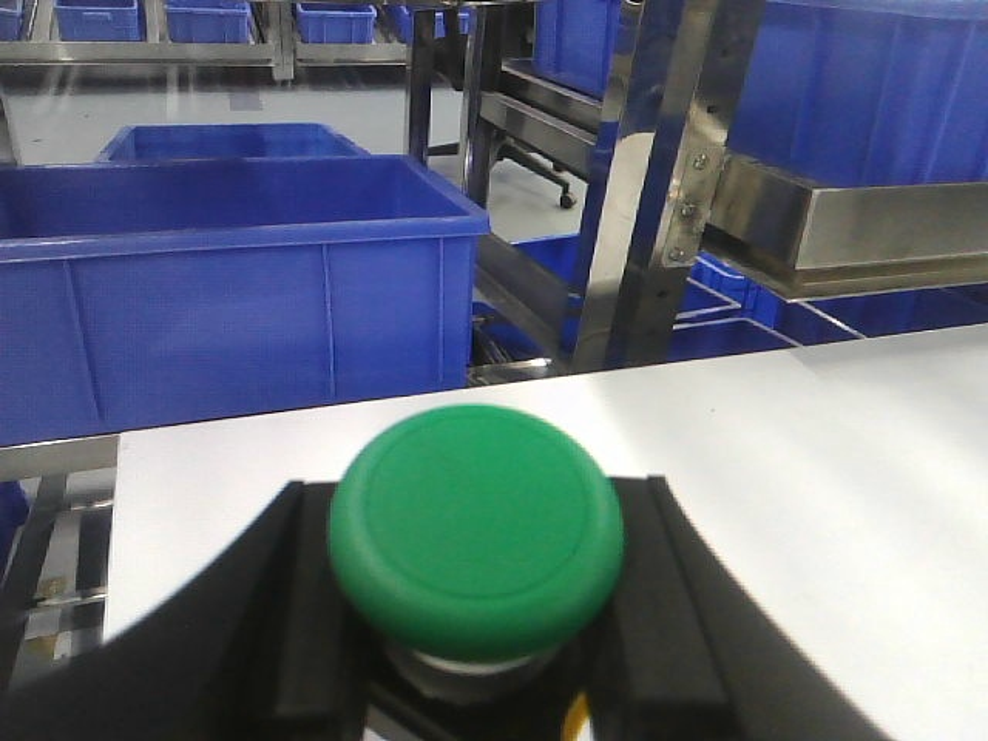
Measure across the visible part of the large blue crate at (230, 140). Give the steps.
Real size ≈ 33.3 cm
Endpoints: (108, 143), (347, 139)
Apparent size = √((347 − 108)² + (143 − 139)²) = 239 px
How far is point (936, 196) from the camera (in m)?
0.66
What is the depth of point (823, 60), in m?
0.70
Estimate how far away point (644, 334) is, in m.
0.82
